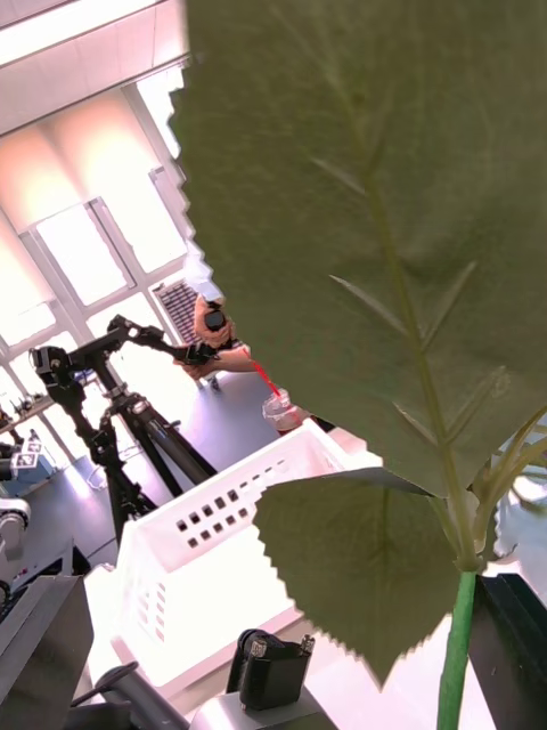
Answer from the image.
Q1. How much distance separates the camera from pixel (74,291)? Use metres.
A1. Its depth is about 4.290 metres.

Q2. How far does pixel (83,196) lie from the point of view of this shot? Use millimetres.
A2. Pixel (83,196) sits about 4052 millimetres away.

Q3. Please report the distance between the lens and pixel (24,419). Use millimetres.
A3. Roughly 3983 millimetres from the viewpoint.

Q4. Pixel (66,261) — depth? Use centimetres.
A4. 422.2 centimetres from the camera.

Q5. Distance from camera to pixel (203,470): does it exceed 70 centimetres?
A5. Yes.

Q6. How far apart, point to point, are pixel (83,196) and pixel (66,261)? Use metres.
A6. Roughly 0.623 metres.

